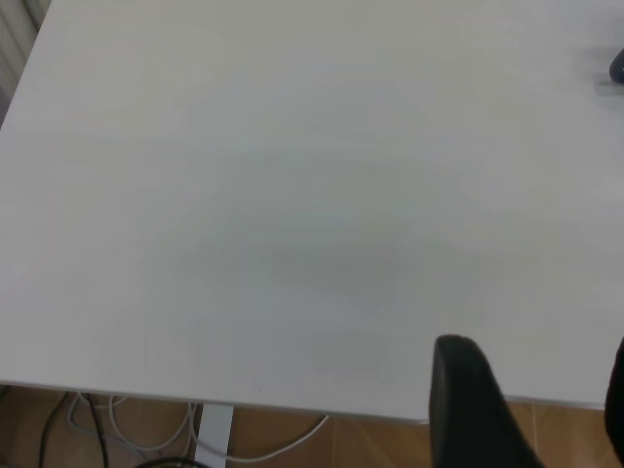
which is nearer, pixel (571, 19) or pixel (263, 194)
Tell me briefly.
It looks like pixel (263, 194) is nearer.
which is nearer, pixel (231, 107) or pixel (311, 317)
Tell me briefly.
It looks like pixel (311, 317) is nearer.
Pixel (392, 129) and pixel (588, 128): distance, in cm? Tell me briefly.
Estimated: 18.3 centimetres.
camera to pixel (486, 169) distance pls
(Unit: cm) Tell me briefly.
Roughly 54.2 centimetres.
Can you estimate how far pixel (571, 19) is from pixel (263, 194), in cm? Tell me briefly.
I'd say 38.1 centimetres.
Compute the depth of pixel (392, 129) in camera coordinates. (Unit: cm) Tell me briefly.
Its depth is about 56.3 centimetres.
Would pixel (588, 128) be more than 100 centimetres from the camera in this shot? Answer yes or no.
No
